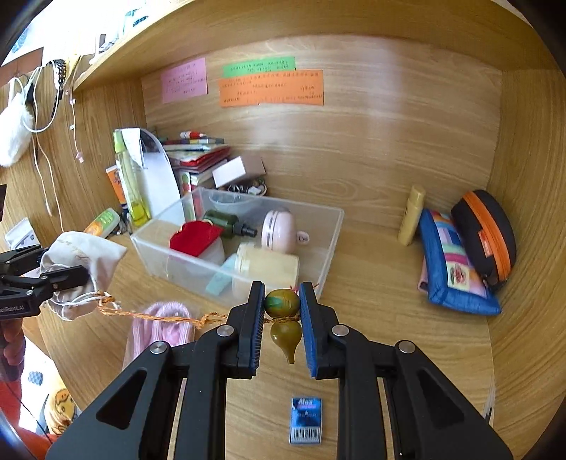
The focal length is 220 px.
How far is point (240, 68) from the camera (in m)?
0.315
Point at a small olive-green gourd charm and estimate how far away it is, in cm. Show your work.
Pixel: (282, 302)
Endpoints: (280, 288), (283, 317)
Size in the image = √((283 − 280)² + (317 − 288)²) = 29 px
True size ≈ 1.5 cm
Distance = focal length × true size / size in the image = 220 × 1.5 / 29 = 11.4 cm
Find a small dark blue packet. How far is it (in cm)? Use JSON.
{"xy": [305, 409], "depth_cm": 14.8}
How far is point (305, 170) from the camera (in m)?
0.391
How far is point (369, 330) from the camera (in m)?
0.218
